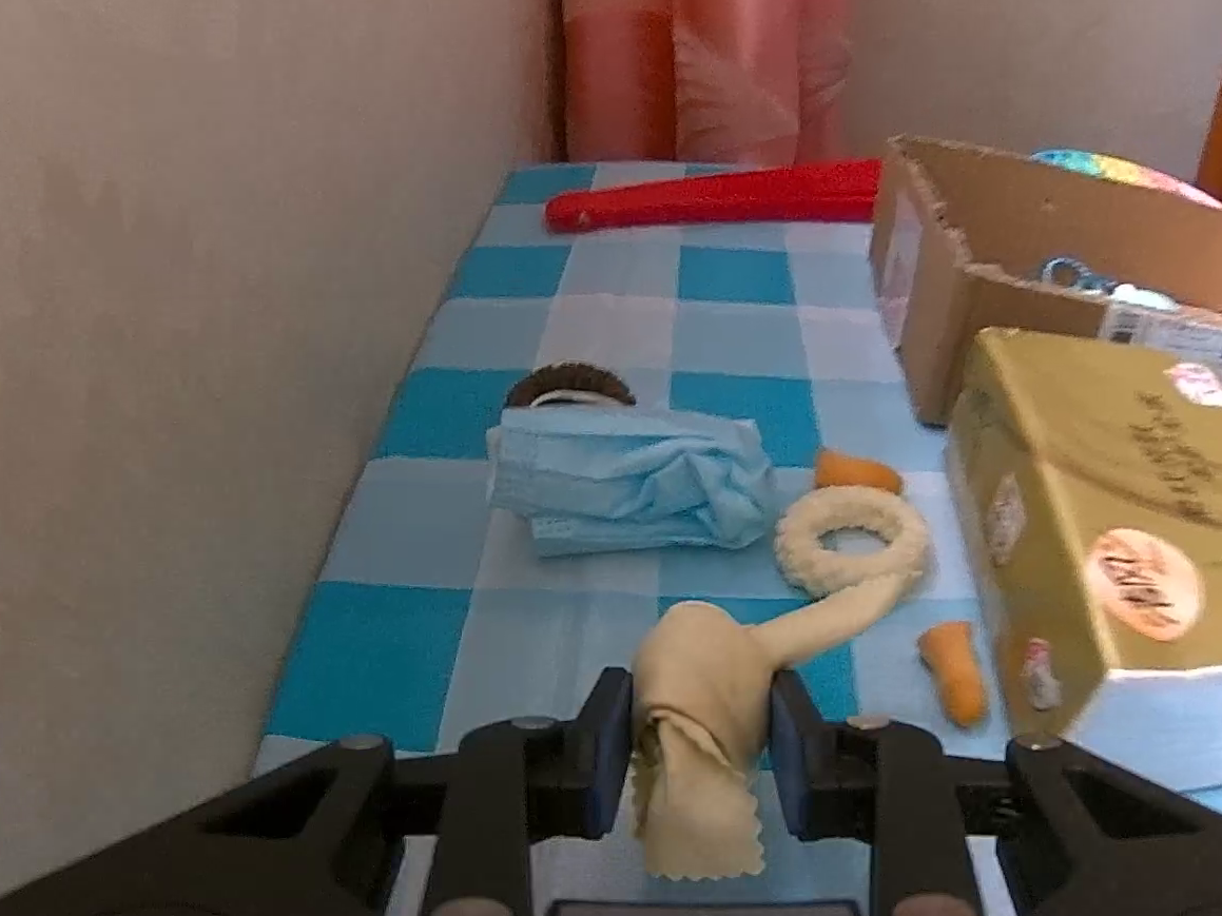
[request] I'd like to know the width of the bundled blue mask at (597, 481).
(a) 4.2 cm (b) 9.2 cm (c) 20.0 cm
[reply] a
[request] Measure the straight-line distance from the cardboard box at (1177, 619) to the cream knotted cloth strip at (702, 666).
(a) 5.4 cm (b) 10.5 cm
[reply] b
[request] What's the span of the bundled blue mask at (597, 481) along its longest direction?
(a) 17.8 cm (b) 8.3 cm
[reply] b
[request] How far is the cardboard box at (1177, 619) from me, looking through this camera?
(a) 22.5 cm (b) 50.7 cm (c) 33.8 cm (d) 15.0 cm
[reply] d
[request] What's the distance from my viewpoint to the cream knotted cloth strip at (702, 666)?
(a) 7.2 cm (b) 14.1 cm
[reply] b
